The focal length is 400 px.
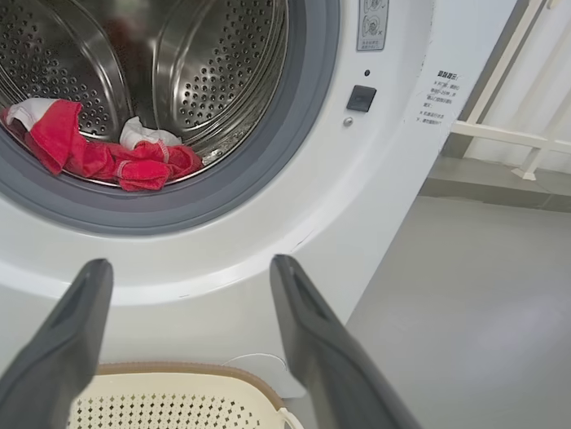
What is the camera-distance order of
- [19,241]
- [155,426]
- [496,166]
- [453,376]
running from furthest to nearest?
[496,166]
[453,376]
[155,426]
[19,241]

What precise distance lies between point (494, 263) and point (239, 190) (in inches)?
45.35

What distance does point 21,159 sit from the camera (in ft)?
1.018

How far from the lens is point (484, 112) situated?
4.895 feet

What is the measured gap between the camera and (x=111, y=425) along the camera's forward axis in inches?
16.87

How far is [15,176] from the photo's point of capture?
297mm

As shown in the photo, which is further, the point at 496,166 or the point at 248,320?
the point at 496,166

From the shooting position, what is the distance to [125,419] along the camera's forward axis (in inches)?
17.05

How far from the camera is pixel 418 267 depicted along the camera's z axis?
3.684ft

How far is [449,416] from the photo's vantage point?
72.6cm

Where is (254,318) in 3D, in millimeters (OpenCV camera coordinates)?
(-33, 112, 426)

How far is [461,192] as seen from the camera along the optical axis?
1513 millimetres

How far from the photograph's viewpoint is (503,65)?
1398 mm

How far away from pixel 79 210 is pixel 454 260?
3.659 ft

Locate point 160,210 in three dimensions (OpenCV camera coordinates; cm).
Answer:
(-11.4, -0.4, 35.4)

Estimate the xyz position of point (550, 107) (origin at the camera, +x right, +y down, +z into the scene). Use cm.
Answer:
(88.9, -36.4, 154.2)

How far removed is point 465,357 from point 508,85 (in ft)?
3.262

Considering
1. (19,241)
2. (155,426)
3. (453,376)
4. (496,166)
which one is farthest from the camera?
(496,166)

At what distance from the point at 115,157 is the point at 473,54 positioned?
331mm

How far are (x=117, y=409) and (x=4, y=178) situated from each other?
287 millimetres

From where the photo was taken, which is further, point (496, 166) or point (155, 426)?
point (496, 166)

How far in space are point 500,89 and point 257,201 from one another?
136.4 cm

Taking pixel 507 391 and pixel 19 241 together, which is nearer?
pixel 19 241
